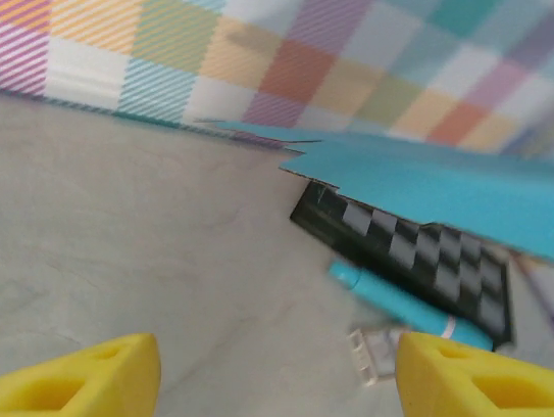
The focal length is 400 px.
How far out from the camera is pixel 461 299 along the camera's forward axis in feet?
1.842

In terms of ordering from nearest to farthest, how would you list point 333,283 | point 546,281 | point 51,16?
point 51,16, point 333,283, point 546,281

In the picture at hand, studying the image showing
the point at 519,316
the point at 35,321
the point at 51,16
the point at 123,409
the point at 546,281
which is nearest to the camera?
the point at 123,409

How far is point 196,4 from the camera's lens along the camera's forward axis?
454mm

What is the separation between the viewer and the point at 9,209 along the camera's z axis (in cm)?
38.5

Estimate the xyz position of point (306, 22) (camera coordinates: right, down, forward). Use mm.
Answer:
(37, -235, 503)

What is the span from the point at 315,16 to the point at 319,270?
0.323m

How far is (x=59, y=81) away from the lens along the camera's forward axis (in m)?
0.490

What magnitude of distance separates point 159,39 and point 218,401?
40.6cm

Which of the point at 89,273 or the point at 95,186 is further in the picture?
the point at 95,186

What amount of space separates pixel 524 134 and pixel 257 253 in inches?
25.43

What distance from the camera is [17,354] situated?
12.56 inches

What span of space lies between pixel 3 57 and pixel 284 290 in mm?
423

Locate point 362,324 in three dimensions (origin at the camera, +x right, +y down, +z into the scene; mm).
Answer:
(108, 146, 506)

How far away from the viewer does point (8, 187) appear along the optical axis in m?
0.398

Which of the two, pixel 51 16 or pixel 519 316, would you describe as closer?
pixel 51 16

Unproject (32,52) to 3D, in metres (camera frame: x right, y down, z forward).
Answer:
(-0.283, -0.180, 0.454)

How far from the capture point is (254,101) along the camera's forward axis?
23.07 inches

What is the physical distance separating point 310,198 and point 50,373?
18.86 inches

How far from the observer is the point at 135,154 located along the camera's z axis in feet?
1.639

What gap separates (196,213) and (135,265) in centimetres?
10.6

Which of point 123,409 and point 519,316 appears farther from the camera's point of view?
point 519,316

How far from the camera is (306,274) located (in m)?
0.513
